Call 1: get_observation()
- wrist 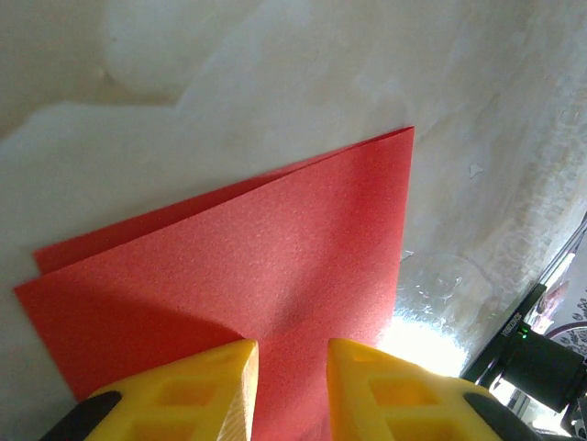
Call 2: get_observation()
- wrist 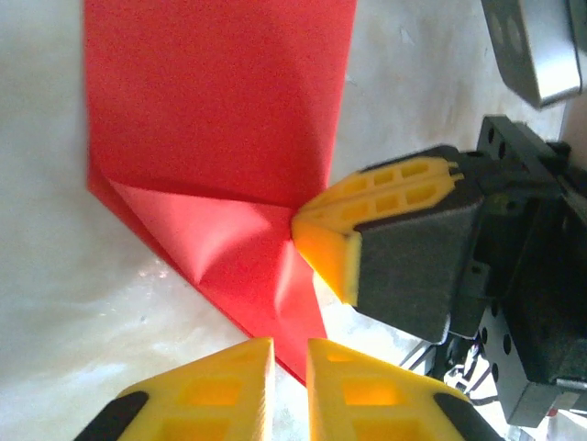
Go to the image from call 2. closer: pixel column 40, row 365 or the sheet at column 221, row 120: Pixel column 40, row 365.
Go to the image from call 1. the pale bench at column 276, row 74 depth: 6.7 cm.
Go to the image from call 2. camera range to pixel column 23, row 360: 9.2 cm.
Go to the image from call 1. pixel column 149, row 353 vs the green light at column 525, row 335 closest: Pixel column 149, row 353.
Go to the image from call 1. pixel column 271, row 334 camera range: 9.6 cm.
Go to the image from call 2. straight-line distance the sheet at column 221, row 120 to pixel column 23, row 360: 8.7 cm.
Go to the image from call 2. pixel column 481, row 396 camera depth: 38.1 cm.
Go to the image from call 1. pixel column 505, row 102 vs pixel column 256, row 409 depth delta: 4.2 cm.
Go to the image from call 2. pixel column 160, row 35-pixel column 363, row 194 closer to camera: Pixel column 160, row 35.
